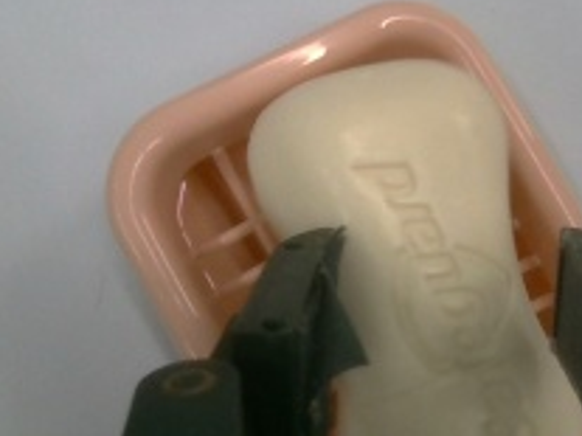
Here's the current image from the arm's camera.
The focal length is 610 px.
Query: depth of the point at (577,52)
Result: About 6.3 inches
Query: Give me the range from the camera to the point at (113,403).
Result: About 5.7 inches
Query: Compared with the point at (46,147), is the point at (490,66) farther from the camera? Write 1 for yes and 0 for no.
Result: 0
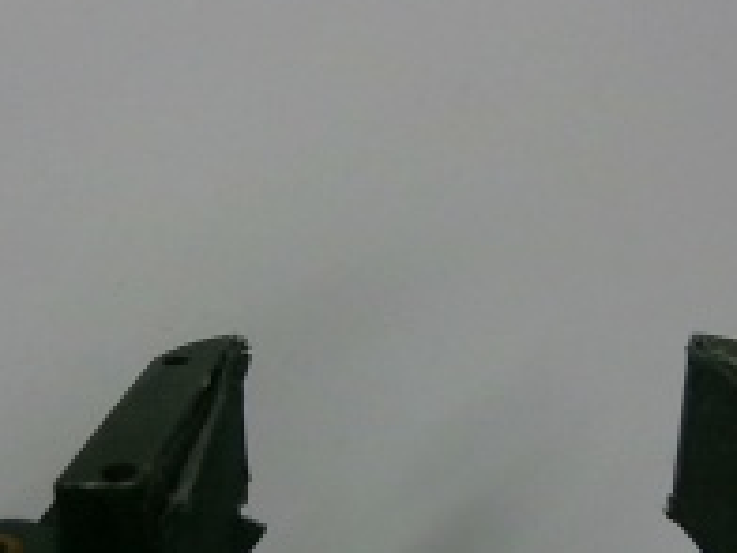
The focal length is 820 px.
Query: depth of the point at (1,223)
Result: About 8.0 inches
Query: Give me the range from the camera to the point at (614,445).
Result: About 6.9 inches
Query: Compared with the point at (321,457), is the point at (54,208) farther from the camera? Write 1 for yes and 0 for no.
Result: 1
